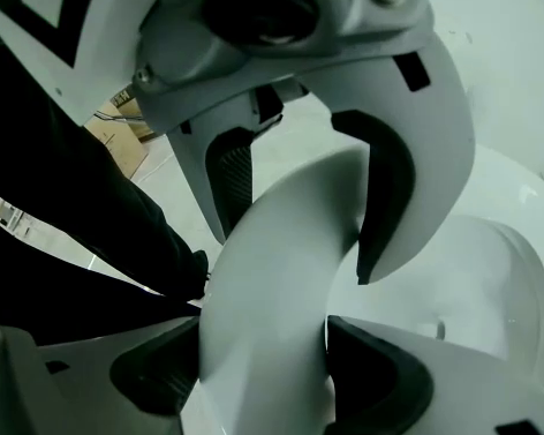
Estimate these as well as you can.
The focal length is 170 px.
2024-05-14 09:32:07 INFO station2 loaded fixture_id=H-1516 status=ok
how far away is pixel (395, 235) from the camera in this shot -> 7.1 centimeters
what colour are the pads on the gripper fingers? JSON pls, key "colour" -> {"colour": "black"}
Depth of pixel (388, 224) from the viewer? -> 6.9 centimeters
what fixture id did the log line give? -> The fixture id is H-1516.
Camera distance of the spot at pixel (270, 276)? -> 8.2 centimeters
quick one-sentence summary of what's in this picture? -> Robot gripper fingers with dark pads are around a smooth, curved white object, with someone's dark-clothed legs and a cardboard box on the left.
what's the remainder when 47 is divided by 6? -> The remainder is 5.
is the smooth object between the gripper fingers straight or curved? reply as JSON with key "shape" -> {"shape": "curved"}
